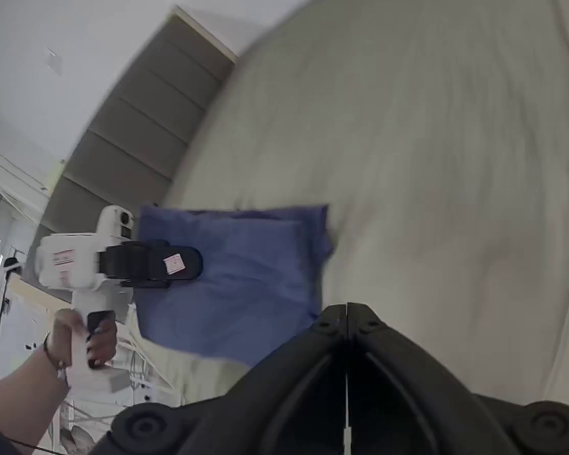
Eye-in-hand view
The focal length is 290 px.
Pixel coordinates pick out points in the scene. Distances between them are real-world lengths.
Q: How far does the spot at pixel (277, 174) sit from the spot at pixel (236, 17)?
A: ~97.4 cm
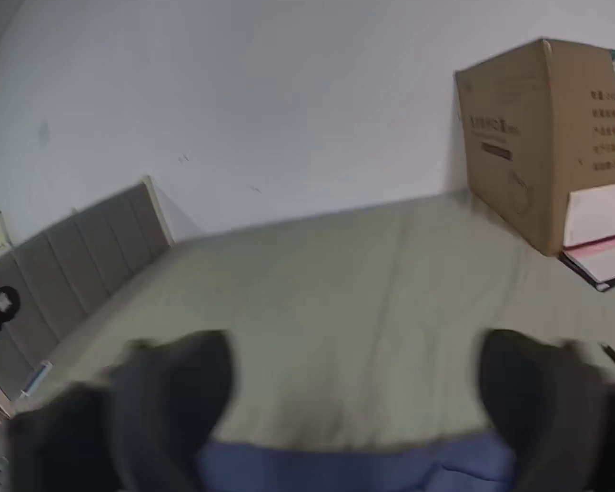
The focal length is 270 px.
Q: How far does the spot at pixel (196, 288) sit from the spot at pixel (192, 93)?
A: ~86.2 cm
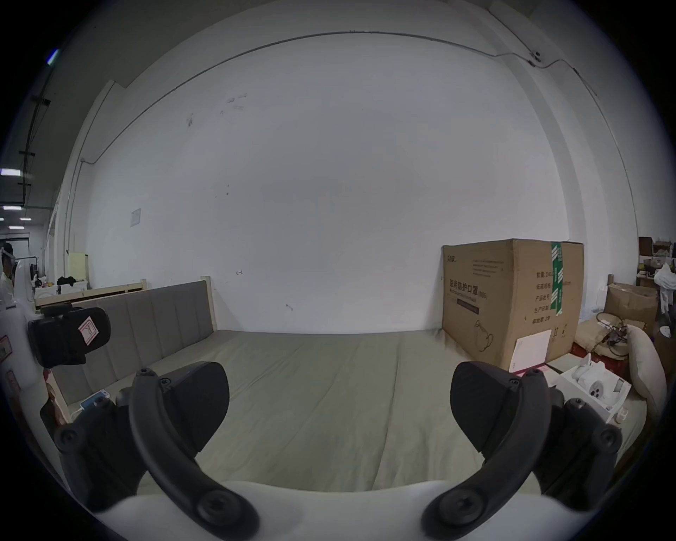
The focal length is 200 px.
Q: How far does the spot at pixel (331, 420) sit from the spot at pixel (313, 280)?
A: ~79.9 cm
